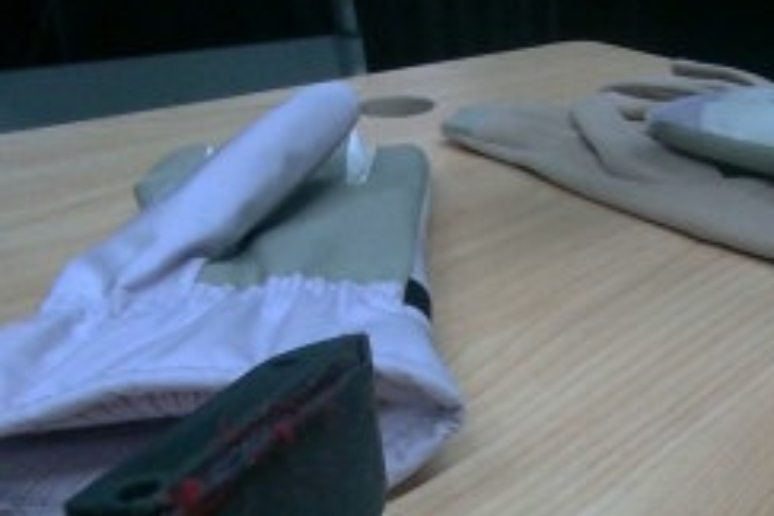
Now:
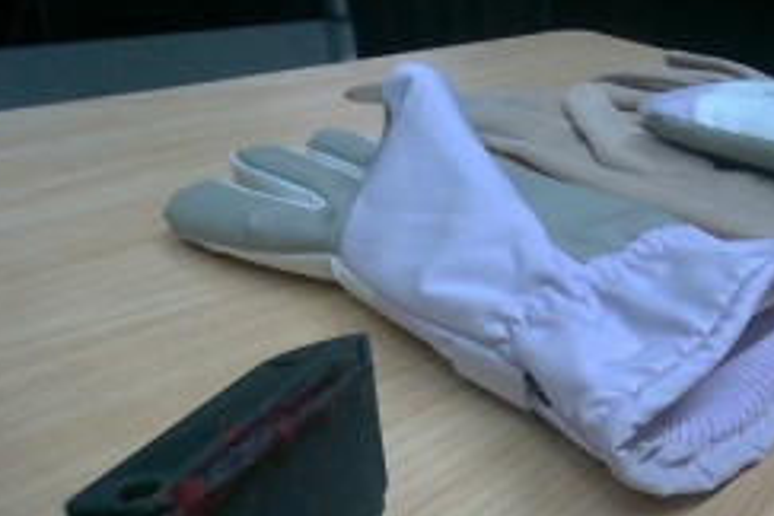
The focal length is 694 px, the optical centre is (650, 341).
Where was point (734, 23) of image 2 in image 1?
[739, 32]
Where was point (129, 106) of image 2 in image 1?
[145, 123]
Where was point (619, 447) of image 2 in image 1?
moved
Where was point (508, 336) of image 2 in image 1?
moved
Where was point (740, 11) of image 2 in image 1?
[745, 19]
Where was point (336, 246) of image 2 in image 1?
moved
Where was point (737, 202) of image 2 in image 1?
[744, 208]
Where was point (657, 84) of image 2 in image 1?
[664, 93]
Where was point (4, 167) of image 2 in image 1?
[26, 184]
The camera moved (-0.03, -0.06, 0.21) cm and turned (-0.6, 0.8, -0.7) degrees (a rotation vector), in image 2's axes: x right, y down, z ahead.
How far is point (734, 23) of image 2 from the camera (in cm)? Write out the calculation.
Match in image 1: (739, 32)
Lens distortion: small
Without the rotation = (739, 32) rotated by (0.6, -0.8, 0.7) degrees = (733, 25)
Disparity in y = 25 - 23 = 2 px, too small to triangulate
Depth by eye ≈ 60.0 cm
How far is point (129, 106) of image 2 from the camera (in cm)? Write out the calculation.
Match in image 1: (145, 123)
Lens distortion: small
Without the rotation = (145, 123) rotated by (0.6, -0.8, 0.7) degrees = (131, 106)
Disparity in x = 131 - 129 = 2 px, too small to triangulate
Depth by eye ≈ 39.3 cm
